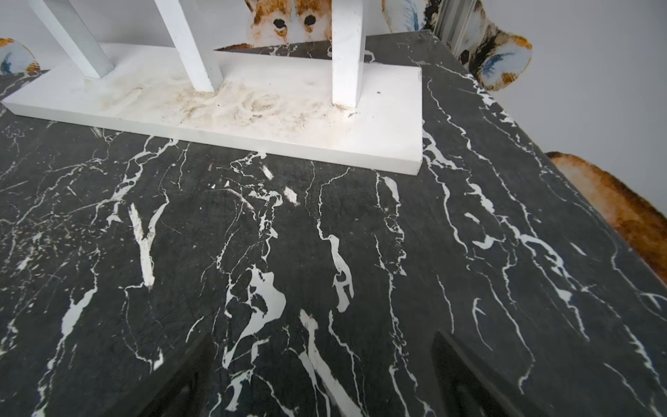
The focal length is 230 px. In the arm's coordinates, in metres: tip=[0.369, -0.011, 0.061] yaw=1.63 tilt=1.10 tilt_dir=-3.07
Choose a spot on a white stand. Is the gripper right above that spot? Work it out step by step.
White stand: pixel (272, 112)
Spot straight below the gripper: (328, 360)
Offset right in the image ~ -0.057 m
Offset up in the image ~ 0.207 m
Image right, in the arm's axes = (cos(yaw), sin(yaw)) = (cos(1.63), sin(1.63)) = (-0.059, 0.998)
Image up, in the arm's axes = (-sin(yaw), cos(yaw)) = (-0.998, -0.059)
Move = offset right * image right + offset up * image up = -0.057 * (-0.059, 0.998) + 0.207 * (-0.998, -0.059) = (-0.203, -0.069) m
Target = tip + move = (0.369, -0.011) + (-0.203, -0.069) = (0.166, -0.080) m
Distance to move = sqrt((-0.203)**2 + (-0.069)**2) = 0.214 m
Lined up (within 0.02 m)? 0.214 >= 0.02, so no
